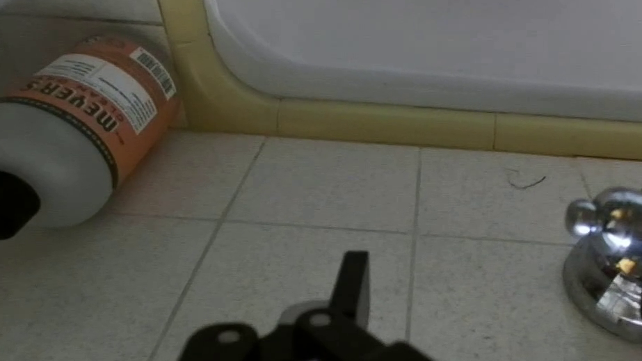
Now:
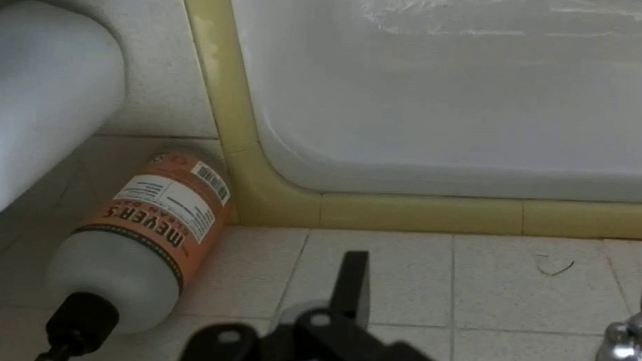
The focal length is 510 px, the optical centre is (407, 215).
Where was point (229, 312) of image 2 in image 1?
[171, 213]
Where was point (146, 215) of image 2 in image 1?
[73, 92]
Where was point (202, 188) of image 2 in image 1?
[142, 75]
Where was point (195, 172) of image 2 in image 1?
[134, 57]
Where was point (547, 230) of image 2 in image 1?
[519, 146]
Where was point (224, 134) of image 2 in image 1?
[169, 21]
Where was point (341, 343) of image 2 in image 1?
on the gripper
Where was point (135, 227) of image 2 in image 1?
[60, 103]
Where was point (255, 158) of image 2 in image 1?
[205, 53]
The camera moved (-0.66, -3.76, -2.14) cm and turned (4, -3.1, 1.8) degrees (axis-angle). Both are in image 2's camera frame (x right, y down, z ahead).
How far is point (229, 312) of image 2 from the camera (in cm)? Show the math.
Same point in image 1: (171, 213)
Lens distortion: small
Without the rotation = (171, 213) rotated by (-4, 3.1, -1.8) degrees = (204, 255)
Disparity in y = 255 - 312 = -57 px
Pixels from centre = 255 - 215 = 40 px
Depth = (focal length * move down - pixels from centre * move ahead) / disparity = (510 * (-3.76) - 40 * (-2.14)) / (-57) = (-1917.6 - (-85.6)) / (-57) = -1832 / (-57) = 32.1 cm
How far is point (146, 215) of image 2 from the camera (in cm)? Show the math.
Same point in image 1: (73, 92)
Lens distortion: small
Without the rotation = (73, 92) rotated by (-4, 3.1, -1.8) degrees = (112, 142)
Disparity in y = 142 - 215 = -73 px
Pixels from centre = 142 - 215 = -73 px
Depth = (focal length * move down - pixels from centre * move ahead) / disparity = (510 * (-3.76) - (-73) * (-2.14)) / (-73) = (-1917.6 - 156.22) / (-73) = -2073.82 / (-73) = 28.4 cm
